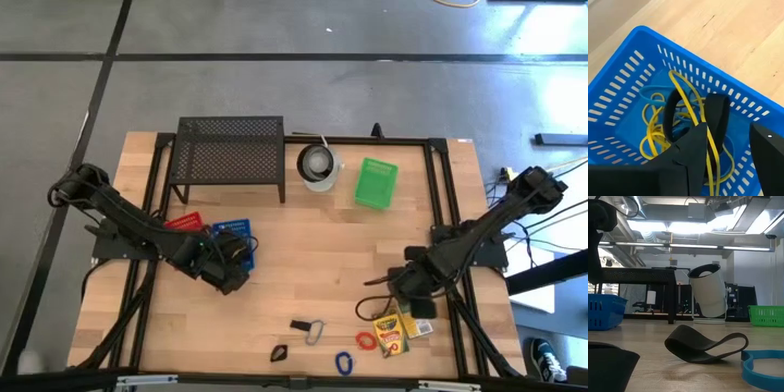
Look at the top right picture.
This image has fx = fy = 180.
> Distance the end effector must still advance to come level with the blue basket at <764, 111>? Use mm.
around 41 mm
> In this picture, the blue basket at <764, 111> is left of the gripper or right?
right
